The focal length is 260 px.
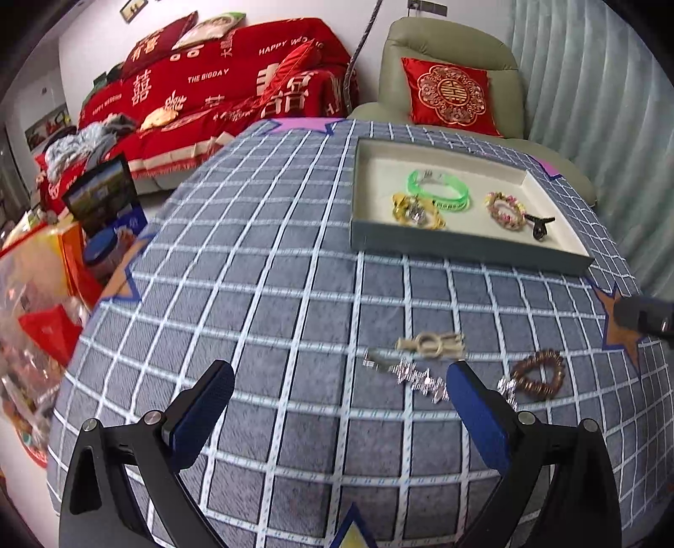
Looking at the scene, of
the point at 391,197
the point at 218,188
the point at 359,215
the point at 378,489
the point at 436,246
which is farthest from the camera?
the point at 218,188

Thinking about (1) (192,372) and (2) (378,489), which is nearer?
(2) (378,489)

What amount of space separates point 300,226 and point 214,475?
8.88 inches

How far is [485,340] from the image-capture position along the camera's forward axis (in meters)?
0.176

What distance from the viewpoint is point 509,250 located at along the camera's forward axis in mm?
203

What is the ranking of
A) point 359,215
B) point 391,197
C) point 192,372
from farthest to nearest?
point 391,197 > point 359,215 > point 192,372

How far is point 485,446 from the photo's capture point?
6.5 centimetres

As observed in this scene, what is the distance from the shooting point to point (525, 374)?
15.5 centimetres

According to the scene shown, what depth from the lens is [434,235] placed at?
0.202 meters

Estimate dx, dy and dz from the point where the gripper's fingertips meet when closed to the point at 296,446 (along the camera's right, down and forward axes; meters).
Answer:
(-0.026, 0.059, 0.003)

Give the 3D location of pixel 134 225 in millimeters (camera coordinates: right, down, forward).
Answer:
(-465, -143, 439)

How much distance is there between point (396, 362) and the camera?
0.550 feet

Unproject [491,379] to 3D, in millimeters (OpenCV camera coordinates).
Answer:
(109, 65, 156)

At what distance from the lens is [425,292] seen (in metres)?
0.203

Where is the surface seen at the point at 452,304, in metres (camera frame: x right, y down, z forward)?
(0.090, 0.013, 0.196)

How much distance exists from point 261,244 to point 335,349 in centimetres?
12.6

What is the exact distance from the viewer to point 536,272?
0.219m

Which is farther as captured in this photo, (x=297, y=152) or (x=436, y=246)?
(x=297, y=152)

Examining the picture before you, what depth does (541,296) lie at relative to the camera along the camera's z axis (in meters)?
0.201

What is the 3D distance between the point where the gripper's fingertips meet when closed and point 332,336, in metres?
0.049

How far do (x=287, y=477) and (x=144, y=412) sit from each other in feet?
0.377

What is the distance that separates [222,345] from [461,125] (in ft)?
3.700

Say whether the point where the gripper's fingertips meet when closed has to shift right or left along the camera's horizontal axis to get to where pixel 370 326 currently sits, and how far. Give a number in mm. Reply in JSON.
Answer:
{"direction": "right", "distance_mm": 22}

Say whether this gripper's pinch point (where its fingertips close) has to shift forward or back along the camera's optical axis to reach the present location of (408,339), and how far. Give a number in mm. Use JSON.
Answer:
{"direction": "forward", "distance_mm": 44}

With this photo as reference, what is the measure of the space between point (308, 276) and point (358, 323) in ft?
0.193

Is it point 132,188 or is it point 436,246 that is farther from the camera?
point 132,188

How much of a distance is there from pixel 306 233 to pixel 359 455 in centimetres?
19.5
